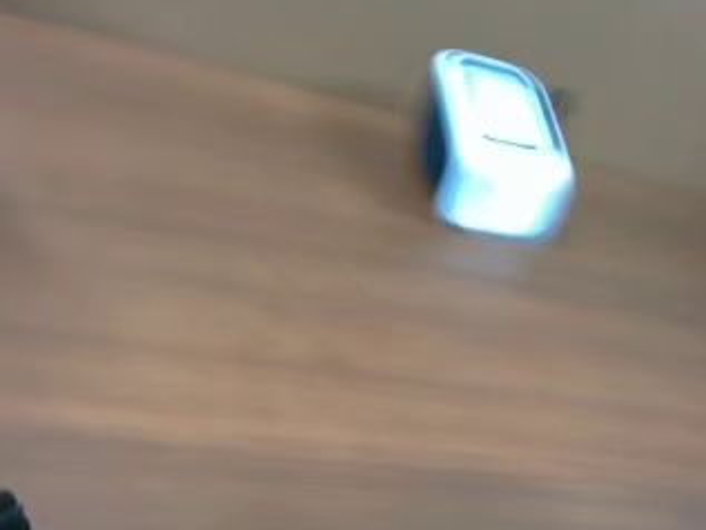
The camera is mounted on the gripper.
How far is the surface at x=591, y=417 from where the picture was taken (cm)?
40.9 cm
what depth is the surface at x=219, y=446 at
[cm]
31.4 cm
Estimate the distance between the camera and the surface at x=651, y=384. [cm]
45.5 cm
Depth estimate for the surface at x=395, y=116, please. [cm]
64.8 cm
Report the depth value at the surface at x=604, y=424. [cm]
40.8 cm
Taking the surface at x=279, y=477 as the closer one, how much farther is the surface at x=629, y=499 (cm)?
5.6 cm
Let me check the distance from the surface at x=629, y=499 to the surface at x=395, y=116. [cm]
39.4 cm
